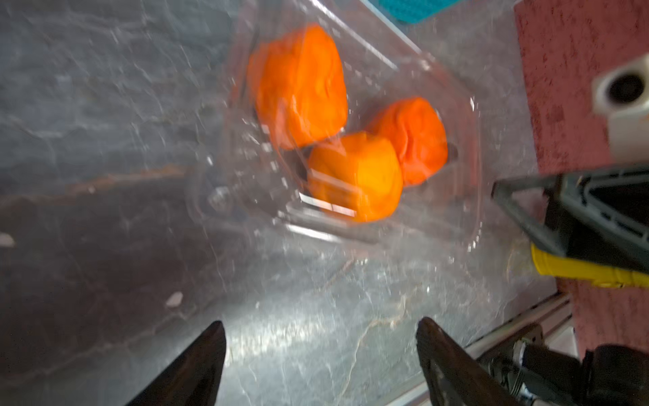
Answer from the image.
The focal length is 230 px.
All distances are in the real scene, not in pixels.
(1) Measure the straight-line distance from point (159, 223) to point (129, 19).
Solution: 12.5 centimeters
(2) Point (532, 250) — depth?
Solution: 44.1 centimeters
(3) How far does point (199, 41) lie from the point of view of this shot?
Solution: 16.8 centimeters
(4) Is point (569, 137) nearer to the point the photo was taken from than point (129, 19)? Reply YES or NO.
Solution: NO
(5) How far into the scene is point (159, 223), counting from the camera?
Solution: 14.2 centimeters
(6) Range to point (173, 266)?
Solution: 14.3 centimeters
(7) i need the depth for point (186, 129)
Solution: 15.6 centimeters
